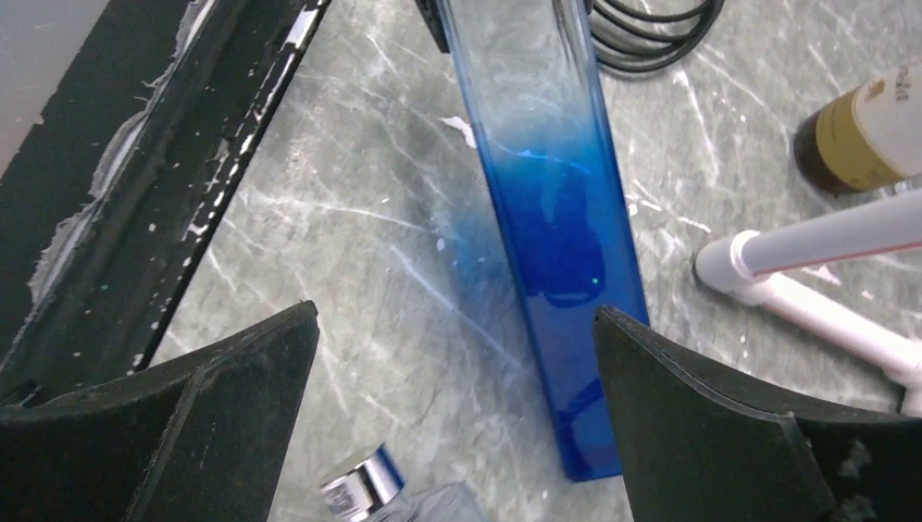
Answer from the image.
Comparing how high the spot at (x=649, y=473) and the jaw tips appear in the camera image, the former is lower.
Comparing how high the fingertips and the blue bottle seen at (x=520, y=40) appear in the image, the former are lower.
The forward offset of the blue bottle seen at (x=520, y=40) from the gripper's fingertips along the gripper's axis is 12 centimetres.
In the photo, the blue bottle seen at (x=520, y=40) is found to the right of the gripper.
